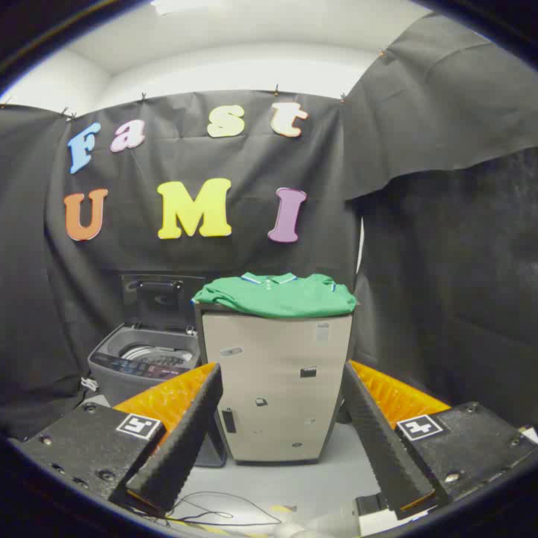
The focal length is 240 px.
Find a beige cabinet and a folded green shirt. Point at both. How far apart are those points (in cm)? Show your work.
Beige cabinet: pixel (279, 389), depth ≈ 56.4 cm
Folded green shirt: pixel (284, 294), depth ≈ 62.6 cm
Difference in the image plane ≈ 29.0 cm
Depth difference = 62.6 - 56.4 = 6.2 cm
Distance = sqrt(difference in the image plane^2 + depth difference^2) = sqrt(29.0^2 + 6.2^2) = 29.7 cm
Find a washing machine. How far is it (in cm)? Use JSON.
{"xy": [143, 365], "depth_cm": 54.2}
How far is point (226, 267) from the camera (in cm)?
113.9
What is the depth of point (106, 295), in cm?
102.6
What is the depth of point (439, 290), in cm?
69.0
